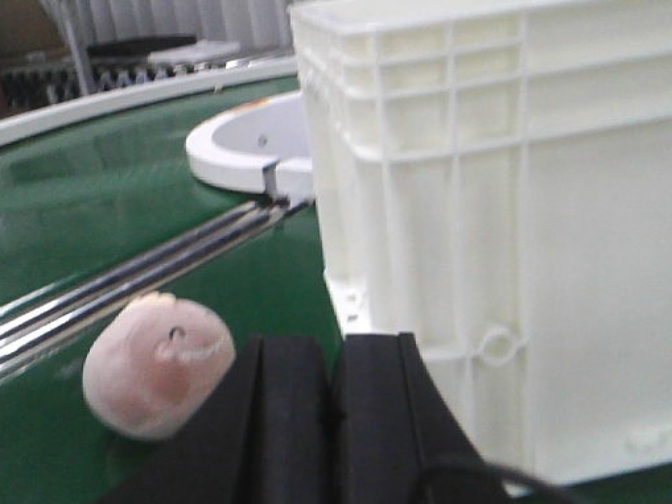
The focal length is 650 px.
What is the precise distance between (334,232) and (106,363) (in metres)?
0.200

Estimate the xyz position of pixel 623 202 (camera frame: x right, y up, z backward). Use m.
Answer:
(0.120, 0.021, -0.274)

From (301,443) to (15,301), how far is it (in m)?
0.591

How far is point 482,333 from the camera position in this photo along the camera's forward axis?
0.295 m

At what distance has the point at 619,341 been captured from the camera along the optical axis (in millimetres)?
303

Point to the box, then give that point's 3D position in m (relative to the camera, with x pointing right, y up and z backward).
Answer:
(543,190), at (0.085, 0.025, -0.268)

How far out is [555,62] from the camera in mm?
247

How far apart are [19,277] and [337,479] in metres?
0.646

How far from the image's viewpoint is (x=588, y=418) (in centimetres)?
31.9

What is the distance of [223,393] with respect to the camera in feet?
0.322

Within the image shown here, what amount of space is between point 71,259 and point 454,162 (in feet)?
1.737

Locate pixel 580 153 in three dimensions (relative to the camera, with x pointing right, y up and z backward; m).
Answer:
(0.098, 0.040, -0.263)

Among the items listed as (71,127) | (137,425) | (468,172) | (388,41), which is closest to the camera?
(388,41)

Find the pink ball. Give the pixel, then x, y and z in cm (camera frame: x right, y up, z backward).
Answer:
(157, 366), at (-9.8, -6.3, -36.3)

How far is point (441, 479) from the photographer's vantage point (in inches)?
3.12

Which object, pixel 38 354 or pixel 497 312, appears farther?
pixel 38 354

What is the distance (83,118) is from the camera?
1.455 m

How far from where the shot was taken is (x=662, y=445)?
32.5 centimetres

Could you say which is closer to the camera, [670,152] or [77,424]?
[670,152]
